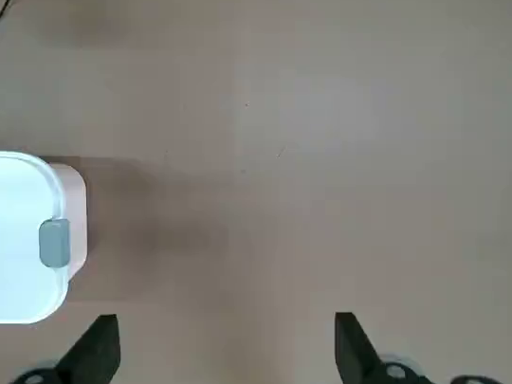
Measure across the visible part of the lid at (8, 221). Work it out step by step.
Actual size ~ 23.5 cm
Edges: (8, 153), (8, 321)
Size in pixels = 321 - 153 = 168 px
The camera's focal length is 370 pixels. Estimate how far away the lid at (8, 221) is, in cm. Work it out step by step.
Depth = focal length * actual size / size in pixels = 370 * 23.5 / 168 = 51.8 cm
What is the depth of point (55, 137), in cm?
61.6
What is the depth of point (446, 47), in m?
0.603
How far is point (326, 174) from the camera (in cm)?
62.5
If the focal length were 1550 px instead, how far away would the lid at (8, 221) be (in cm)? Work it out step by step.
Depth = focal length * actual size / size in pixels = 1550 * 23.5 / 168 = 216.8 cm
